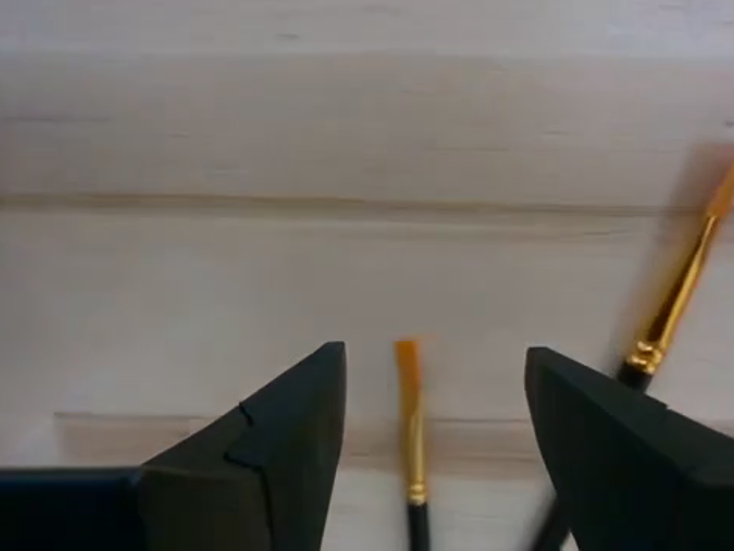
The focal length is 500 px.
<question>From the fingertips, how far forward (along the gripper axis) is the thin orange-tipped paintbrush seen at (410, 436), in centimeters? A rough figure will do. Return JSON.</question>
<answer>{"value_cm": 1}</answer>
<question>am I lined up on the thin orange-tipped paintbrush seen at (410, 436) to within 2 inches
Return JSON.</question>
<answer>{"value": true}</answer>
